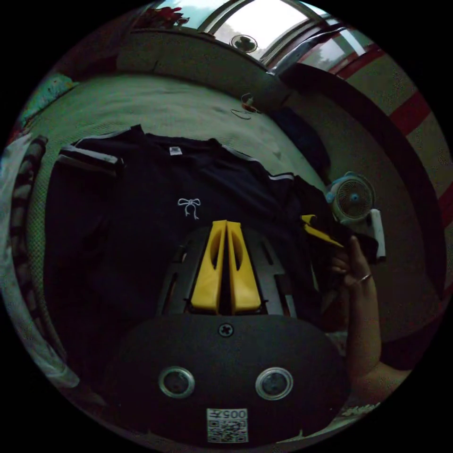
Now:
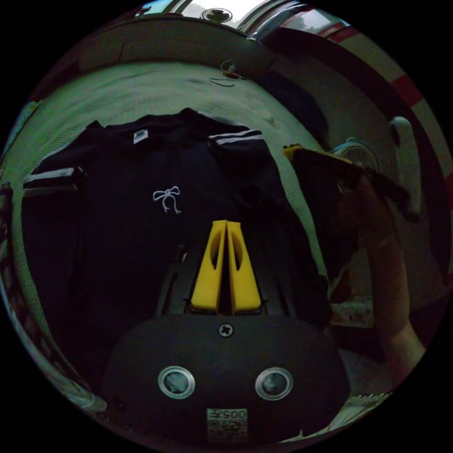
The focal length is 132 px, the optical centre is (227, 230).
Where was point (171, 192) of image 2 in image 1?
[193, 202]
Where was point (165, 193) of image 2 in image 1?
[188, 201]
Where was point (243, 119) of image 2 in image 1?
[255, 151]
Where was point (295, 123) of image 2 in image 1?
[300, 158]
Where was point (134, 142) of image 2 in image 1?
[170, 155]
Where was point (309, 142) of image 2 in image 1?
[310, 176]
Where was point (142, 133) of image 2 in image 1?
[176, 149]
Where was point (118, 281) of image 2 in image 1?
[137, 263]
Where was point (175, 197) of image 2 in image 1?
[196, 207]
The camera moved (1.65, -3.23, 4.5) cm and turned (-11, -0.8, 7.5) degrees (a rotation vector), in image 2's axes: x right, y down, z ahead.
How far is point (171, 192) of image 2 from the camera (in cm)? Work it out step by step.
Match in image 1: (193, 202)
Lens distortion: too large to triangulate
Depth by eye ≈ 18.6 cm
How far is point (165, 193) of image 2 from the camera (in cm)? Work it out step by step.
Match in image 1: (188, 201)
Lens distortion: too large to triangulate
Depth by eye ≈ 18.1 cm
